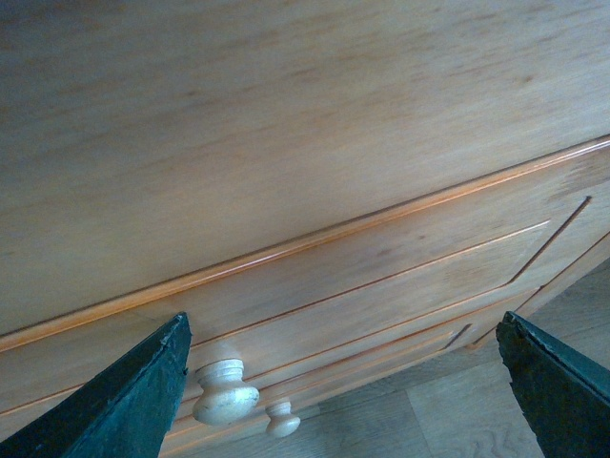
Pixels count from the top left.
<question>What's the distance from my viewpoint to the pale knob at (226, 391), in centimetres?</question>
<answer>12.6 centimetres</answer>
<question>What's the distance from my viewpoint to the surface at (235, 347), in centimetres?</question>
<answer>12.7 centimetres</answer>
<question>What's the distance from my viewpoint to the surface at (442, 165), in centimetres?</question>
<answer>7.8 centimetres</answer>
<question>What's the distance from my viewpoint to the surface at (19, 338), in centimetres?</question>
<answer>8.2 centimetres</answer>
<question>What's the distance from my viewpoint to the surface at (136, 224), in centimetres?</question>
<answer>6.7 centimetres</answer>
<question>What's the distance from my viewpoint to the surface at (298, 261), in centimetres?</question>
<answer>9.0 centimetres</answer>
